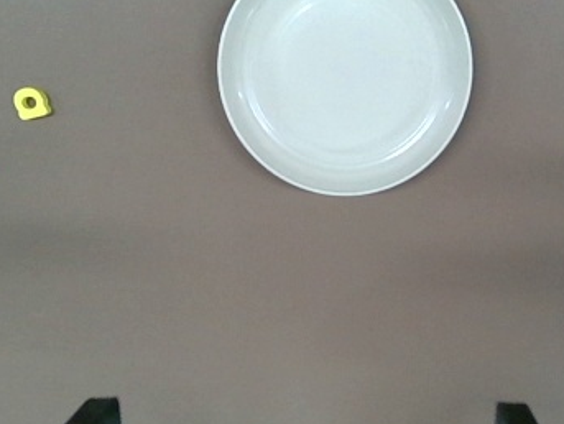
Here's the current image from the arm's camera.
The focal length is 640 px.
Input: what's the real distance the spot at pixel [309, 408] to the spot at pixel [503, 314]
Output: 8.1 in
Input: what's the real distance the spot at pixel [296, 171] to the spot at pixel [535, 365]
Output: 11.5 in
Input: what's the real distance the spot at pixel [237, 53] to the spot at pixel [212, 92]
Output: 1.7 in
